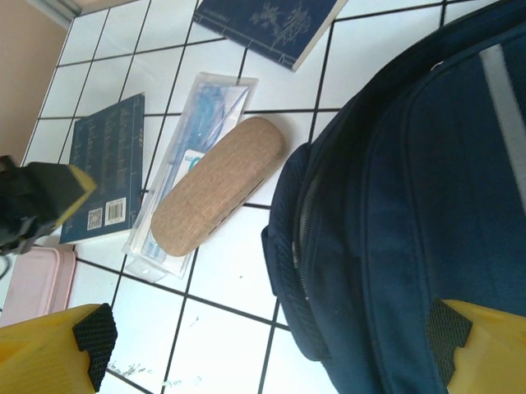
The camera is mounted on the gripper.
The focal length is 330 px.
How far is the navy blue book seen at (282, 29) displaced vertically from the end effector's aim, in the end effector frame? Use centimetres. Up: 8.3 cm
What is the fingertip distance to the navy backpack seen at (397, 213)? Use centimetres. Around 13.8 cm
Give me the side offset to the pink pencil case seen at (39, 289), measured from the fingertips. Use centimetres. Left: 27.3 cm
Am I to the right of the navy blue book seen at (282, 29), meaning I should slide left? Write 1 for yes and 0 for no. 0
With 10 cm more along my pointing direction, would I still be short of the pink pencil case? Write 1 for yes and 0 for no. 1
